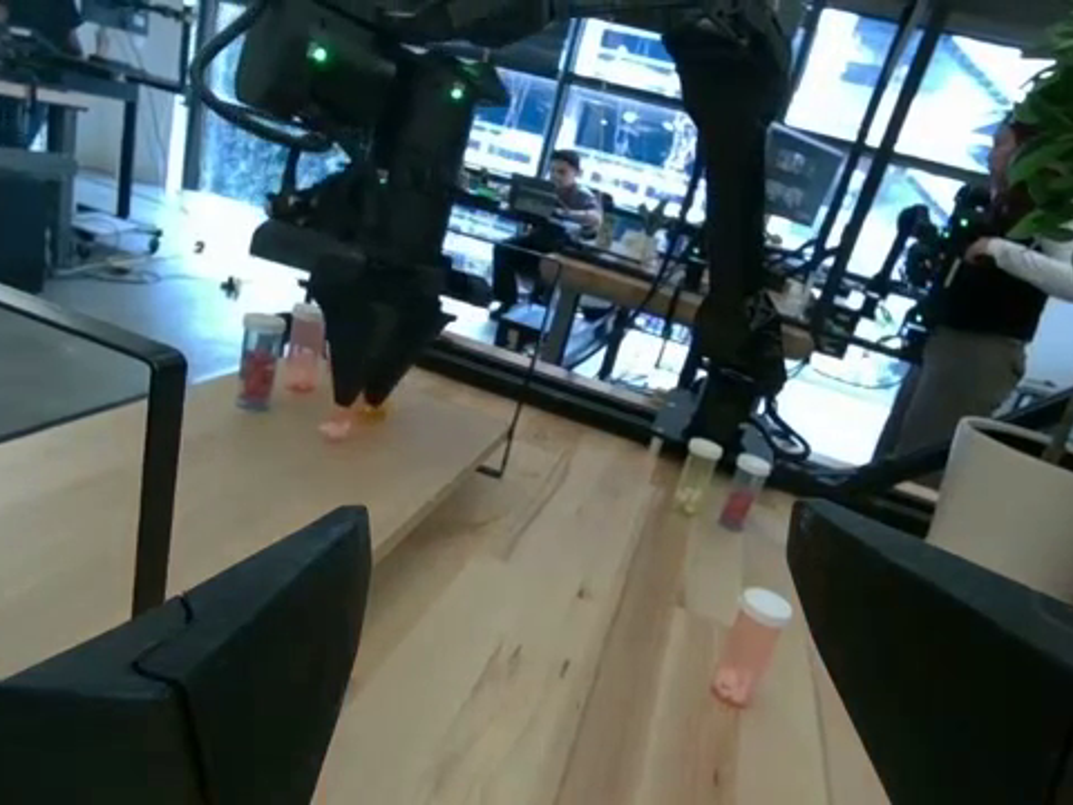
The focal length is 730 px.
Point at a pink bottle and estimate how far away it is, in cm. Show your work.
Pixel: (765, 611)
Endpoints: (720, 698), (772, 594)
Apparent size = sqrt((772 - 720)^2 + (698 - 594)^2) = 116 px
Physical size: about 6.5 cm
Distance from the camera = focal length * physical size / apparent size = 730 * 6.5 / 116 = 40.9 cm
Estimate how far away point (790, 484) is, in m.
0.726
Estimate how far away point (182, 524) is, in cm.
34.6
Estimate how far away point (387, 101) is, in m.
0.400
